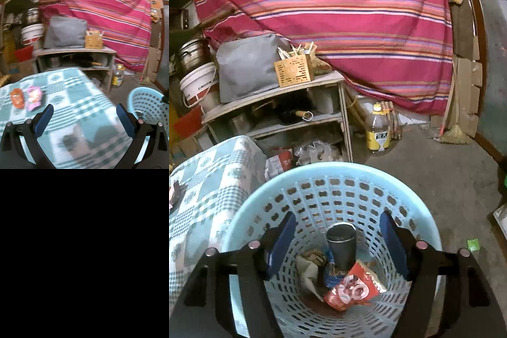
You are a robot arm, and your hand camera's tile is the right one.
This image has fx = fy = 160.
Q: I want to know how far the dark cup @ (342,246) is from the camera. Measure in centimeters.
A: Around 25.5cm.
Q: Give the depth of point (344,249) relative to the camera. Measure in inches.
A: Around 10.1in.
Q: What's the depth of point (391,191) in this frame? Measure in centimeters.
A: Around 20.3cm.
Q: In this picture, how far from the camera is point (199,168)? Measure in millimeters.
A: Around 352mm.
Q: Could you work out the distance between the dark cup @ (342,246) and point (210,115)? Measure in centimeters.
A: Around 92.7cm.
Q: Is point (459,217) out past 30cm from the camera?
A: Yes.
